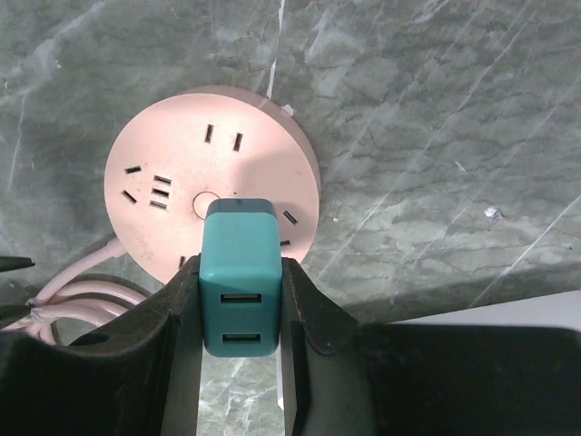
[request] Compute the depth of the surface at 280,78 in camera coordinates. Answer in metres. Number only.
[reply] 0.181
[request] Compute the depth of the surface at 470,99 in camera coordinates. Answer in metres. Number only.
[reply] 0.180
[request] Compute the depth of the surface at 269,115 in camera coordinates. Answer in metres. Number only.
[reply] 0.161
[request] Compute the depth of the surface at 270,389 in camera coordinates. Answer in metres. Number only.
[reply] 0.259
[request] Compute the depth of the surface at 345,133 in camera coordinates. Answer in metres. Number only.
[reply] 0.189
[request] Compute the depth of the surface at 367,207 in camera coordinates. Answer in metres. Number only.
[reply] 0.203
